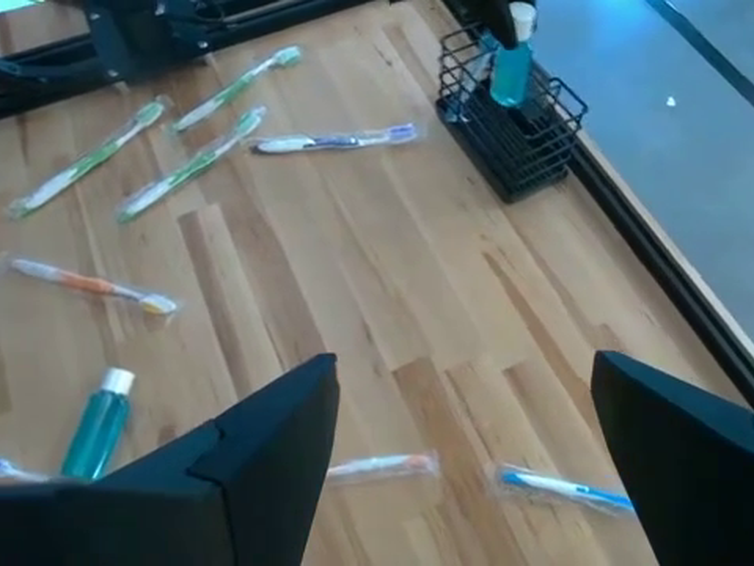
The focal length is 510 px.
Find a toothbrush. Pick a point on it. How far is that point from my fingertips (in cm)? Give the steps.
Where the fingertips would meet: at (475, 369), depth ≈ 10.9 cm
Toothbrush: at (27, 205), depth ≈ 53.3 cm
Forward = object depth - fingertip depth = 53.3 - 10.9 = 42.4 cm
Right of the fingertips ≈ -43.3 cm
Down from the fingertips ≈ -10.1 cm
Straight-line distance = √(forward² + right² + down²) = √(42.4² + (-43.3)² + (-10.1)²) = 61.4 cm
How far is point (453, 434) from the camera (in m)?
0.443
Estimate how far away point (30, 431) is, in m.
0.437
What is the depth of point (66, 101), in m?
0.601
